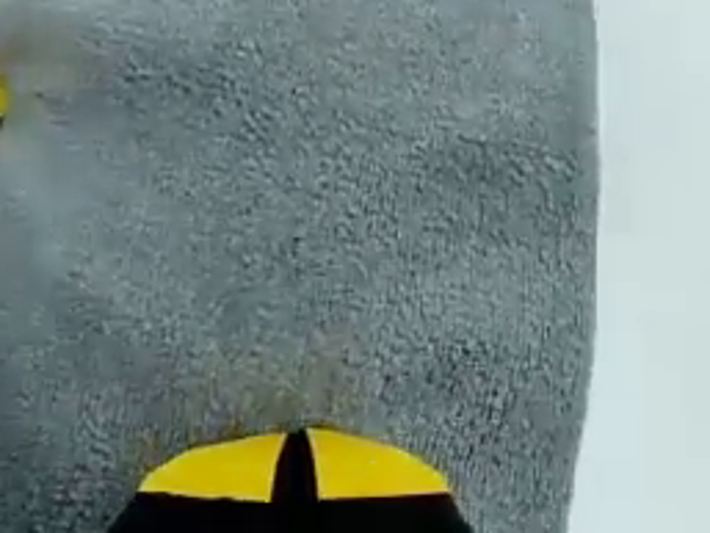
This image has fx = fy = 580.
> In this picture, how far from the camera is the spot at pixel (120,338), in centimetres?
approximately 11.7 cm
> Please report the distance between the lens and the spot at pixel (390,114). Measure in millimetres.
approximately 142 mm
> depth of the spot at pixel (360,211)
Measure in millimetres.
approximately 135 mm
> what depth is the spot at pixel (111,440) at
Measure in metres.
approximately 0.112 m
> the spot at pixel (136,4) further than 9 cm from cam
yes
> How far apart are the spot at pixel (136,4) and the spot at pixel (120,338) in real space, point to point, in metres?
approximately 0.085 m
